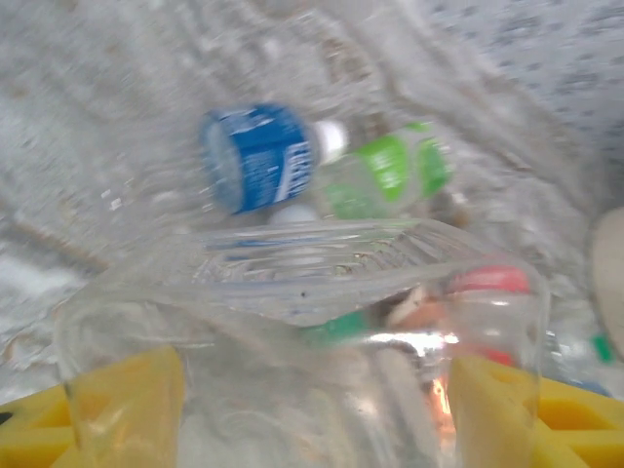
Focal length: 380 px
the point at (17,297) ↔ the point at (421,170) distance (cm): 25.7
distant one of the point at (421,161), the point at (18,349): point at (421,161)
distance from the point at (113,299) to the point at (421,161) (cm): 22.0
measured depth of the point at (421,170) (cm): 27.5
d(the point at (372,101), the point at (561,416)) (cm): 32.3
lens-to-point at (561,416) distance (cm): 6.3
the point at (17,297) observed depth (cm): 19.6
